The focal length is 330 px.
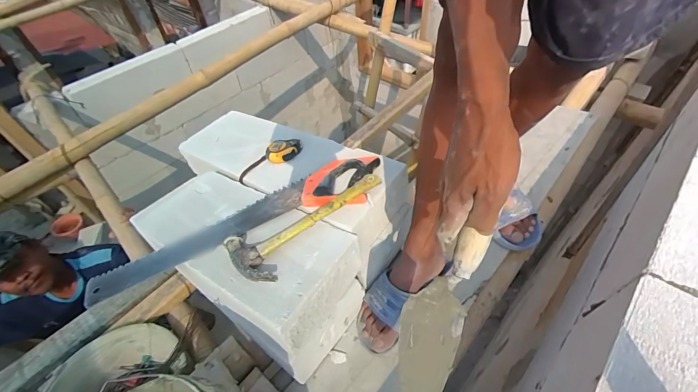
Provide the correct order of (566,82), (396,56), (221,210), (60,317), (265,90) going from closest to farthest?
(566,82) < (221,210) < (60,317) < (396,56) < (265,90)

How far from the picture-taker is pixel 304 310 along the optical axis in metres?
0.495

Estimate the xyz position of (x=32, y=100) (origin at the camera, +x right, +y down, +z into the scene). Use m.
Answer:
(-1.317, -0.398, 1.372)

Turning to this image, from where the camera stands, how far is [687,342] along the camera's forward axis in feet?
1.144

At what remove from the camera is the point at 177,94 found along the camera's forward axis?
1253 millimetres

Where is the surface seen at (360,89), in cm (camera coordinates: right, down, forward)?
(9.3, -84.9, 262.6)

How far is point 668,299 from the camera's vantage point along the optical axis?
37.7 cm

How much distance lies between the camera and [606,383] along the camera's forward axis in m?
0.330

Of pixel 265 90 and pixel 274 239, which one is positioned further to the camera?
pixel 265 90

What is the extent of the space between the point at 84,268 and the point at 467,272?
1.376m

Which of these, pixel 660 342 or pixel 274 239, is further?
pixel 274 239

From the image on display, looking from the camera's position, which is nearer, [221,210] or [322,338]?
[322,338]

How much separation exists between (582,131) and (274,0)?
166.0 cm

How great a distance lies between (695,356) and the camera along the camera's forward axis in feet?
1.116

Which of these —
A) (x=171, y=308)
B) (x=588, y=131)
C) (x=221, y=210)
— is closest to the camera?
(x=221, y=210)

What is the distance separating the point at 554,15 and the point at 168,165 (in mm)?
1999

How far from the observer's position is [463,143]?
0.284 metres

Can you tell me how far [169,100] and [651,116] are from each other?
66.93 inches

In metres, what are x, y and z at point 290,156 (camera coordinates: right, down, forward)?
(-0.130, -0.087, 0.733)

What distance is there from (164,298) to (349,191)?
52.8 centimetres

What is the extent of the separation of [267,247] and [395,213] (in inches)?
11.08

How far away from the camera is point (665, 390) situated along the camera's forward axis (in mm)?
323

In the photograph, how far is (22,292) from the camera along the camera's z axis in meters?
1.030
